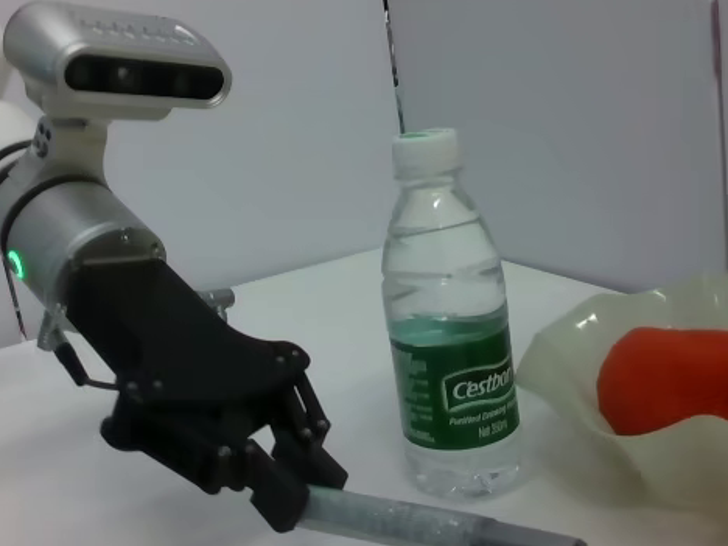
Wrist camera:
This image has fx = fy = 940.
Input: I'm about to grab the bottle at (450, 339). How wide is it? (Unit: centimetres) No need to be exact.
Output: 6 cm
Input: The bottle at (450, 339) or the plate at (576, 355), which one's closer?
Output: The bottle
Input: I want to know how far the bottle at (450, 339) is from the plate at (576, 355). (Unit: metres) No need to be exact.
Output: 0.11 m
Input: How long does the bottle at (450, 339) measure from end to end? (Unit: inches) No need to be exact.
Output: 7 in
